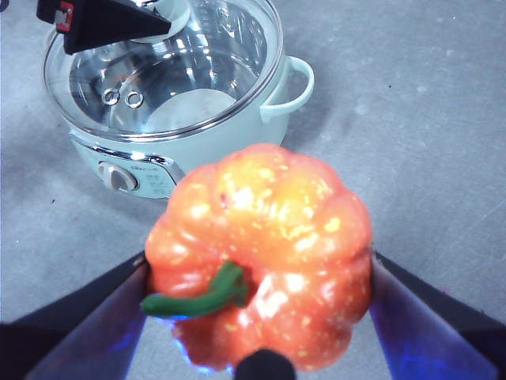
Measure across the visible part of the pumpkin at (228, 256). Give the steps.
Real span ≈ 6.9 cm
Endpoints: (146, 255), (370, 258)
Span in the image = √((370 - 146)² + (258 - 255)²) = 224 px
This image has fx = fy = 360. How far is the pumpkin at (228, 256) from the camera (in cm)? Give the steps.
Depth = focal length × real span / span in the image = 360 × 6.9 / 224 = 11.1 cm
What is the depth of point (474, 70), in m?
0.490
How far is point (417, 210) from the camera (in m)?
0.399
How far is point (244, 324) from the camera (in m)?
0.104
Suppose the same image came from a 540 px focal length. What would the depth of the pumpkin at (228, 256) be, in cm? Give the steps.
Depth = focal length × real span / span in the image = 540 × 6.9 / 224 = 16.6 cm
